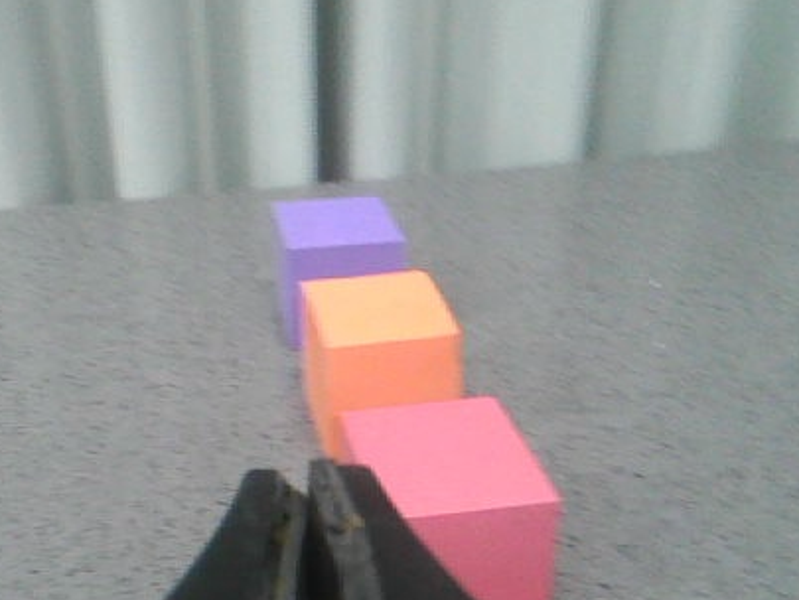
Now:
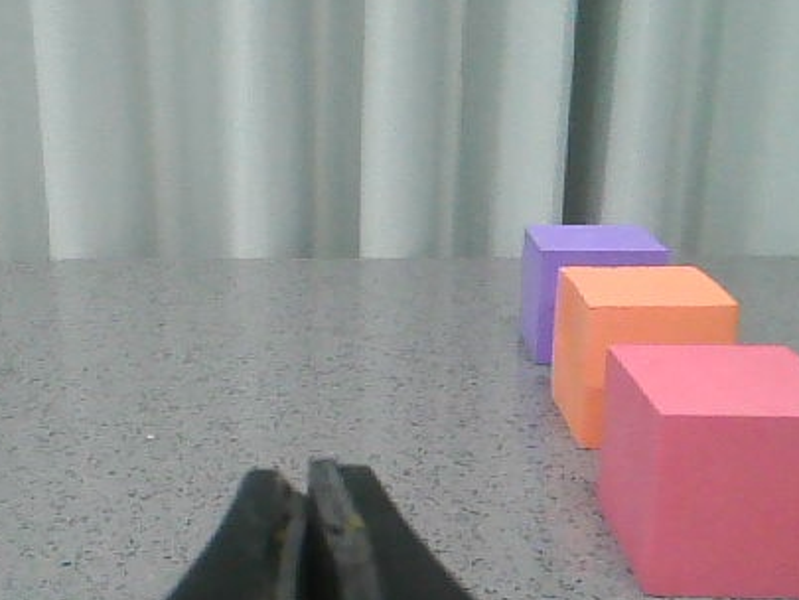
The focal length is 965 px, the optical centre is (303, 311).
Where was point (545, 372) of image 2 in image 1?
[299, 360]
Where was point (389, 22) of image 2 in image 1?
out of view
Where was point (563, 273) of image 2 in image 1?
[305, 290]
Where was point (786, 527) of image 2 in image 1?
[490, 588]
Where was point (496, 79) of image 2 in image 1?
[240, 7]
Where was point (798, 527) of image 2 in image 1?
[500, 587]
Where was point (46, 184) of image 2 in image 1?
out of view
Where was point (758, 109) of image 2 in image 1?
[494, 26]
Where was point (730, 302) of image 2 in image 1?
[452, 330]
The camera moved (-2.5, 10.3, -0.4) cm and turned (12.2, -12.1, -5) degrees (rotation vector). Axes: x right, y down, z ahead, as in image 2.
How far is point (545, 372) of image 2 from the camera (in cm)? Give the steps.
In image 1: (299, 360)
Lens distortion: small
With the camera's turn undone = (299, 360) rotated by (-12.2, 12.1, 5) degrees = (496, 584)
Shift in y = 584 - 372 = 212 px
Pixels from centre = 584 - 311 = 273 px
Depth = (focal length × move down - pixels from centre × move ahead) / shift = (965 × 10.3 - 273 × (-0.4)) / 212 = (9939.5 - (-109.2)) / 212 = 10048.7 / 212 = 47.4 cm
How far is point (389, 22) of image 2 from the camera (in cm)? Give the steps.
In image 1: out of view, so can't triangulate
Depth by eye ≈ 65.2 cm
